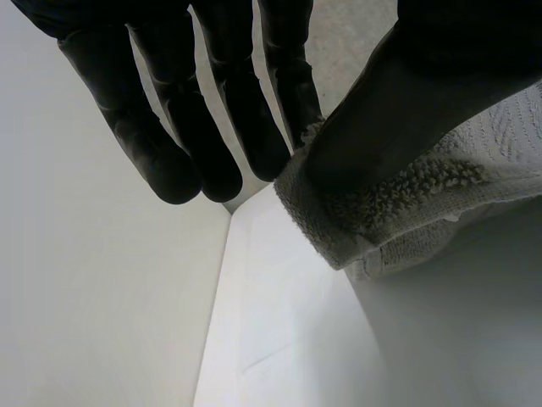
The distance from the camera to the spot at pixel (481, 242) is 27.9 cm.
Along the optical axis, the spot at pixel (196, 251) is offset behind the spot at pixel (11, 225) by 26.7 cm.
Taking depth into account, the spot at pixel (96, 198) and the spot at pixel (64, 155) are 6.9 cm apart.
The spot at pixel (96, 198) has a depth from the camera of 43.9 cm.
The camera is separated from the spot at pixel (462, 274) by 26.7 cm.
